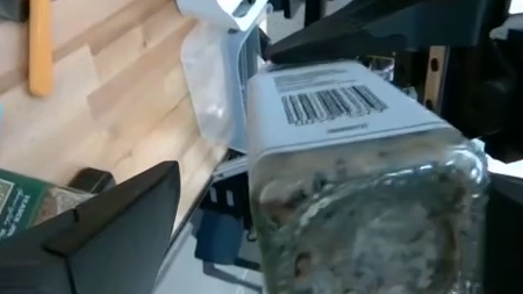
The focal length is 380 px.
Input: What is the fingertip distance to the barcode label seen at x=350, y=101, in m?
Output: The gap is 0.027 m.
